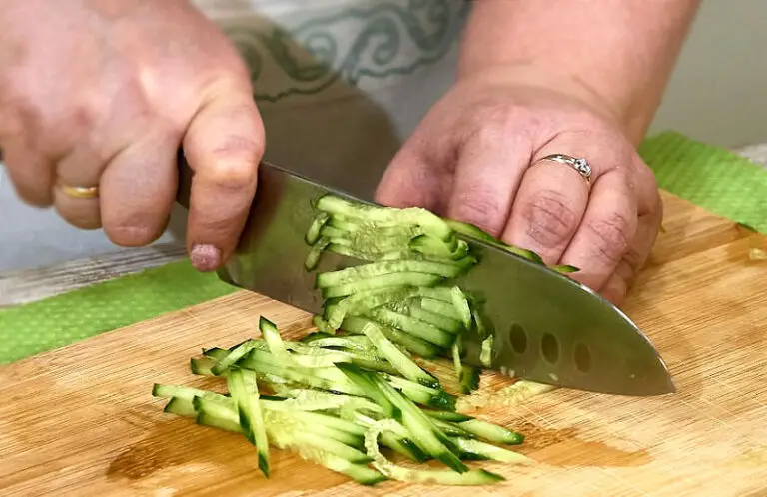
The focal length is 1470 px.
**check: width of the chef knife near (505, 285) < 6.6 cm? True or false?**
True

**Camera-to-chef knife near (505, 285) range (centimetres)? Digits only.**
52.6

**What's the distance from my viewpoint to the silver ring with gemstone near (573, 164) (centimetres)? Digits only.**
55.8

